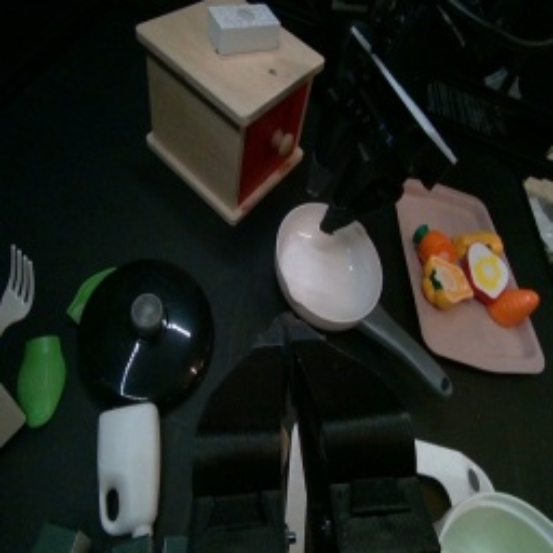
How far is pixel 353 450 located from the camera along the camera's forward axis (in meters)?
0.071

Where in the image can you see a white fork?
(18, 281)

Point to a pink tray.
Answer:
(469, 325)

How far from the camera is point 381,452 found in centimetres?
7.1

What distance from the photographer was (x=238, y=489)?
7.0 cm

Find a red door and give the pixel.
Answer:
(262, 154)

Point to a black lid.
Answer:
[147,329]

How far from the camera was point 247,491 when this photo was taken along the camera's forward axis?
7.0 centimetres
